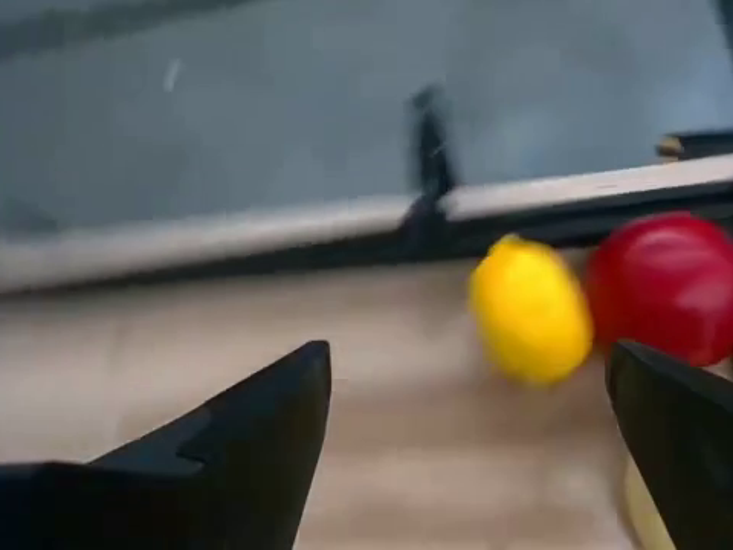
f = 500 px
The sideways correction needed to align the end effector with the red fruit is 87mm right.
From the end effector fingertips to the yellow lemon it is 111mm.
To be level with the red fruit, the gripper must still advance 90mm.
